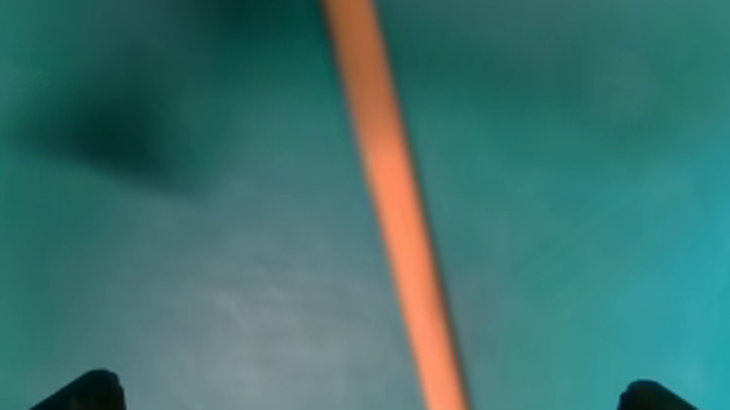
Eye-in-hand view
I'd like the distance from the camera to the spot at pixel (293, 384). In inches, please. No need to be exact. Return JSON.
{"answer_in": 6}
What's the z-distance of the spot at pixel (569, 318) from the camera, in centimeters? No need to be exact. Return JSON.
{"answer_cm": 14}
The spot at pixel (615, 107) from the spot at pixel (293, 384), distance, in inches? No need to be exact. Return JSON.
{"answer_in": 3}
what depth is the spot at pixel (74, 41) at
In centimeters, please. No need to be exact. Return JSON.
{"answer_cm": 11}
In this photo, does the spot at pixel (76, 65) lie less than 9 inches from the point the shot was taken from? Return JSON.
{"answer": true}
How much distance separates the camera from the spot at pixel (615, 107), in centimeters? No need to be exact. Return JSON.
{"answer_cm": 12}
